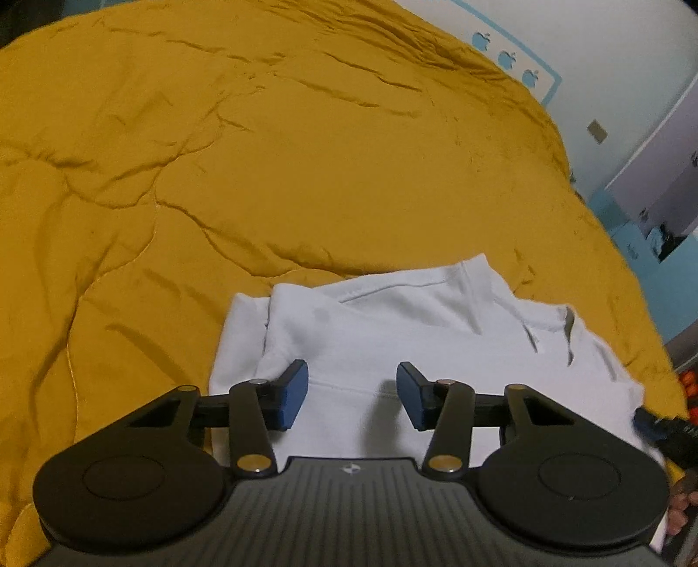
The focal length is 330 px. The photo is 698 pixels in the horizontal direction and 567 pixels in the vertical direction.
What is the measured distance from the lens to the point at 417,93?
0.69 m

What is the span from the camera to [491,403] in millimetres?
88

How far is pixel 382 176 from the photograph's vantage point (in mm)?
288

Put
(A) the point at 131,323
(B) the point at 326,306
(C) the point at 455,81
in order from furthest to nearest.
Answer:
1. (C) the point at 455,81
2. (B) the point at 326,306
3. (A) the point at 131,323

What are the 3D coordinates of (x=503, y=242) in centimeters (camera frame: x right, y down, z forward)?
(16.3, -5.3, 32.6)

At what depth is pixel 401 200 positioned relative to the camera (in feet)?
0.90

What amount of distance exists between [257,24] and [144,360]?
771 millimetres

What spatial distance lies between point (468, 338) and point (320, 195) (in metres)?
0.14

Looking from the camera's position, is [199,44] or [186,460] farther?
[199,44]

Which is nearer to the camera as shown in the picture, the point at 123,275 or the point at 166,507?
the point at 166,507

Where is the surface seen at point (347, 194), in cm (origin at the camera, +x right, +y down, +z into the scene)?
(-0.4, -7.5, 24.5)

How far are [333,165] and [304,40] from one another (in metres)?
0.59

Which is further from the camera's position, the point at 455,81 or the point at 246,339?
the point at 455,81

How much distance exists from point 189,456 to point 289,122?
0.987 ft

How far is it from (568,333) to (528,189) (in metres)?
0.40

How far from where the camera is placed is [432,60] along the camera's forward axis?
1074mm

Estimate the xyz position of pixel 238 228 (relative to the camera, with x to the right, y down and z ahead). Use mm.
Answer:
(-66, -36, 177)

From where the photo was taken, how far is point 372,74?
24.31 inches

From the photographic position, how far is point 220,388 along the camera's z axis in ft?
0.39

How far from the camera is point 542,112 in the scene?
127.0 cm

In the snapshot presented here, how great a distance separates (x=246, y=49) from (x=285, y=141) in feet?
0.99

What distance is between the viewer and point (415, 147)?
389 millimetres

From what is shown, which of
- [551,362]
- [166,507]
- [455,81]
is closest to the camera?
[166,507]
